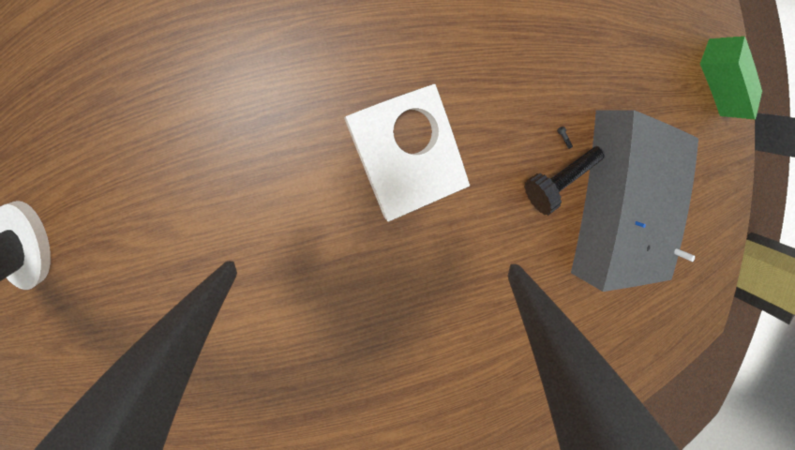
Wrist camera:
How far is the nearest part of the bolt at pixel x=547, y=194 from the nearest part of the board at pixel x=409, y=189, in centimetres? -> 6 cm
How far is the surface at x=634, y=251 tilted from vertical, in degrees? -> 90 degrees
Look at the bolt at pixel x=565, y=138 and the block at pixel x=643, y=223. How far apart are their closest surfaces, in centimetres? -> 4 cm
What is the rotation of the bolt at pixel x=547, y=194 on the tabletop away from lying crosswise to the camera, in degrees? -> 30 degrees
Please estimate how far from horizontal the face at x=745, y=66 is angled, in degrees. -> 1 degree
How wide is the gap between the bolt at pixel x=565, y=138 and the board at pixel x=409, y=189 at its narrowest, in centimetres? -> 11 cm
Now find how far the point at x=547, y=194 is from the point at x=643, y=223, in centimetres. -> 12 cm
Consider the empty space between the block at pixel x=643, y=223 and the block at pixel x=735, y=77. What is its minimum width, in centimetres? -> 17 cm
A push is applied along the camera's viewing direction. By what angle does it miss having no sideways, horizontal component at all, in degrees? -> 20 degrees
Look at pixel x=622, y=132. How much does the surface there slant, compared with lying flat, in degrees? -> 90 degrees
